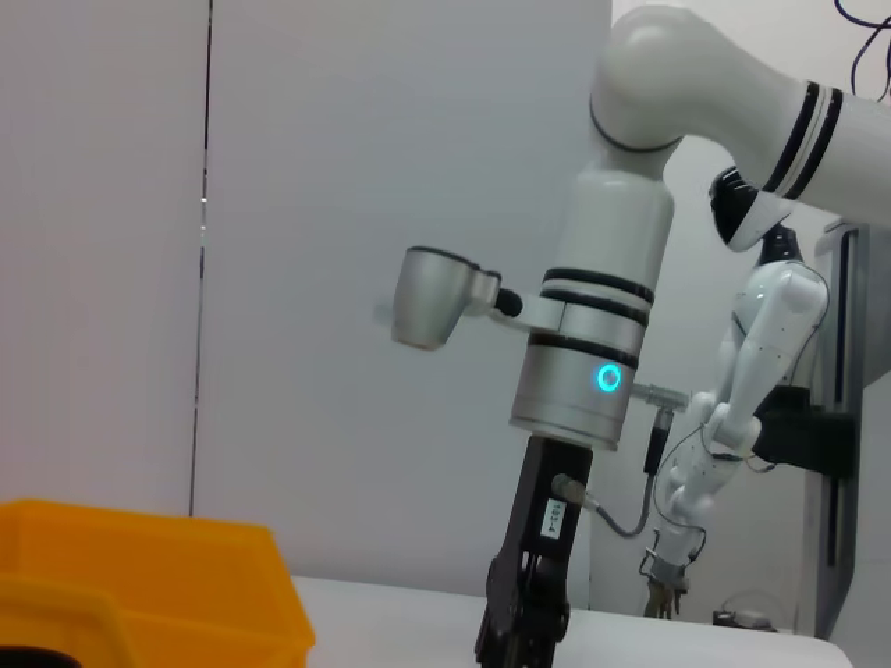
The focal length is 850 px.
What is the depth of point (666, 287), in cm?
229.6
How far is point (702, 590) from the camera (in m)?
2.186
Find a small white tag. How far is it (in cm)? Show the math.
Position in the image: (554, 511)
Endpoints: (549, 537), (557, 499)
Size in pixels = sqrt((557 - 549)**2 + (537 - 499)**2) = 39 px
Actual size ~ 2.4 cm
Distance from the camera = focal length * actual size / size in pixels = 850 * 2.4 / 39 = 52.3 cm
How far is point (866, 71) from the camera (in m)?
2.241
